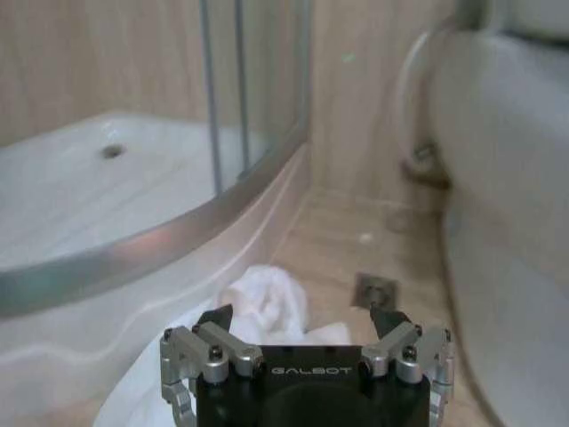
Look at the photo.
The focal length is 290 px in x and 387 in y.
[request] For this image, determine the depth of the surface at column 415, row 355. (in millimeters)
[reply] 137 millimeters
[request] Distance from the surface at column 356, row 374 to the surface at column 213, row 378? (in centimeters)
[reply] 7 centimeters
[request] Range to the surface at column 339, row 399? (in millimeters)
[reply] 120 millimeters
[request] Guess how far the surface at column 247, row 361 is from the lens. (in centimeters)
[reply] 13 centimeters
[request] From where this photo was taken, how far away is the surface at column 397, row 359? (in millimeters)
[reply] 136 millimeters
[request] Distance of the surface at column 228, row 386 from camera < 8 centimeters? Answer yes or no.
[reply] no
